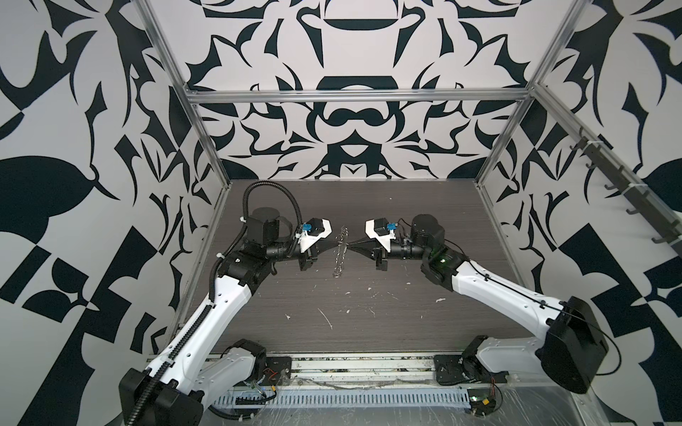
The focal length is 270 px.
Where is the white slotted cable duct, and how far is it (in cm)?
(305, 398), 71.6 cm
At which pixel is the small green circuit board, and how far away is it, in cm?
(481, 403), 71.6 cm
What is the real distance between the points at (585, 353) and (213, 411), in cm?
81.7
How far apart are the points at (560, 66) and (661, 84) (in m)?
0.315
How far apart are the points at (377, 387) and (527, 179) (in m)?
0.859
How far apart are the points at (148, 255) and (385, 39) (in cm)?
96.4
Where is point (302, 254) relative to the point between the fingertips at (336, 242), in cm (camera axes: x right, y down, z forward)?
-7.9, 1.7, -6.6
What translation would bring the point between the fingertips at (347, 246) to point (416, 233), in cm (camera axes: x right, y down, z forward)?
15.0, -4.2, -8.7
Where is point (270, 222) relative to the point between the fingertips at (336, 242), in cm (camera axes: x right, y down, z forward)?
-13.5, -5.9, -13.2
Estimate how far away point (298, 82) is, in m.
0.926
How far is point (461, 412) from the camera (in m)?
0.698
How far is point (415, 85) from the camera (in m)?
0.941
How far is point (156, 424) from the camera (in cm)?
38.3
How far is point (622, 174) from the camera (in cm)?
61.9
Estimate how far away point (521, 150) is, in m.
1.010
